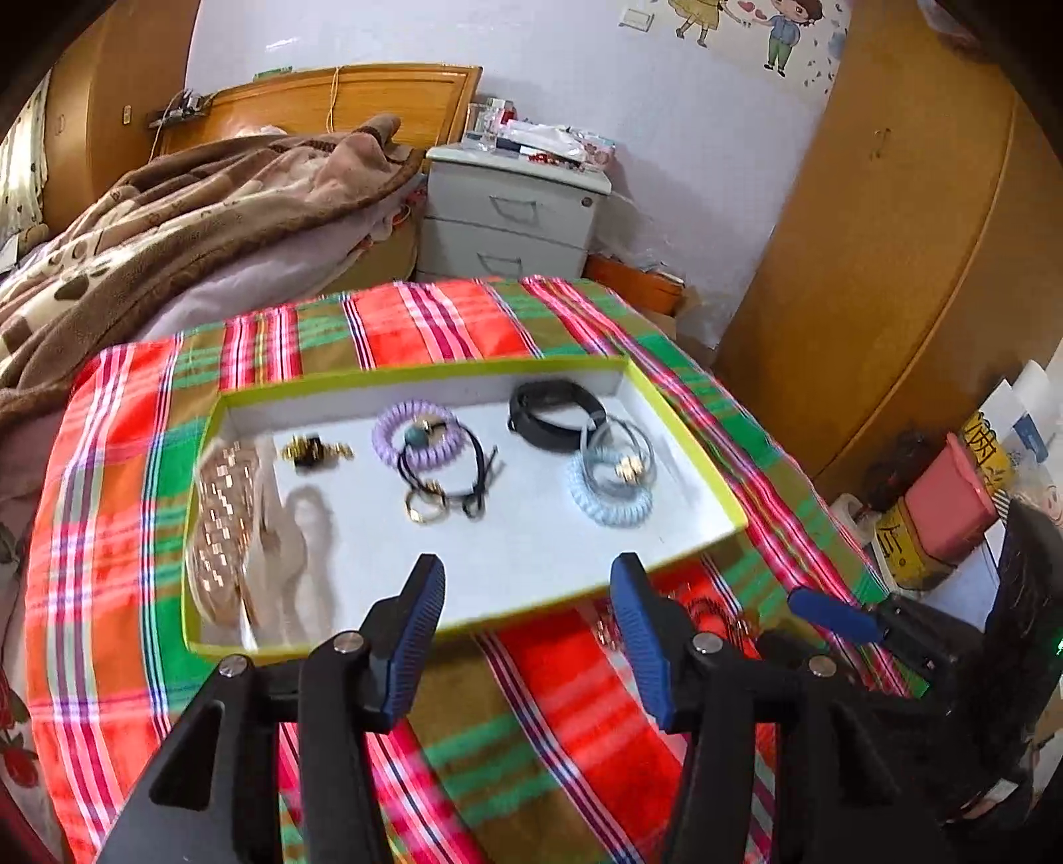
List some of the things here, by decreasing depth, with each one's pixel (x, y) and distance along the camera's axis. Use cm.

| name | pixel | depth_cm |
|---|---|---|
| gray nightstand | [497, 213] | 77.7 |
| black wristband | [526, 399] | 26.1 |
| light blue coil hair tie | [636, 467] | 23.0 |
| light blue coil hair tie | [633, 507] | 22.7 |
| purple coil hair tie | [429, 456] | 22.1 |
| black hair tie | [472, 502] | 21.4 |
| white tray | [532, 549] | 20.3 |
| gold black hair clip | [306, 452] | 19.6 |
| beige hair clip | [244, 545] | 12.2 |

